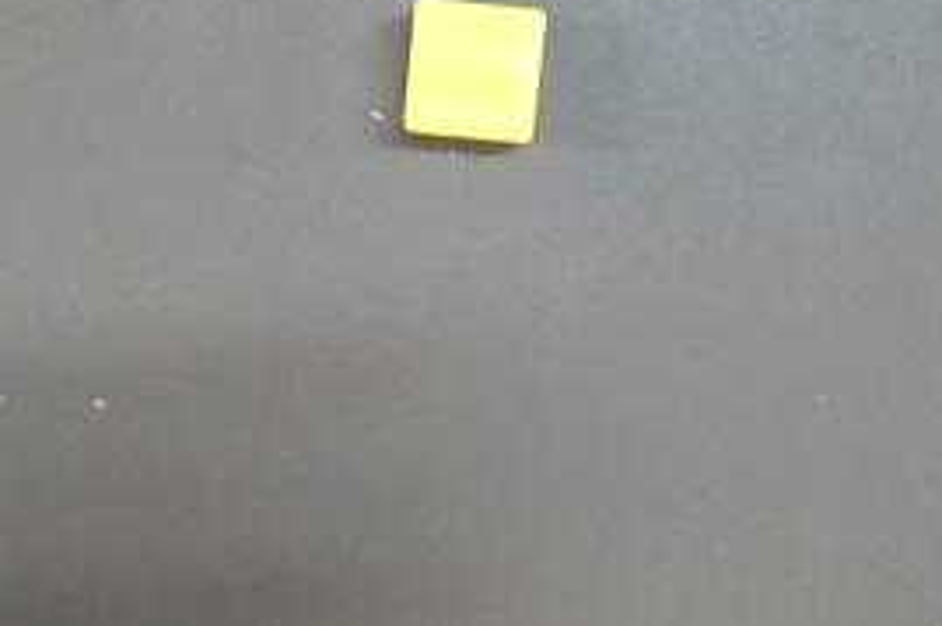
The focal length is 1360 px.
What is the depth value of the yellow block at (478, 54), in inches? 20.0 in
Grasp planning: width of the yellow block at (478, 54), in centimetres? 4.7 cm
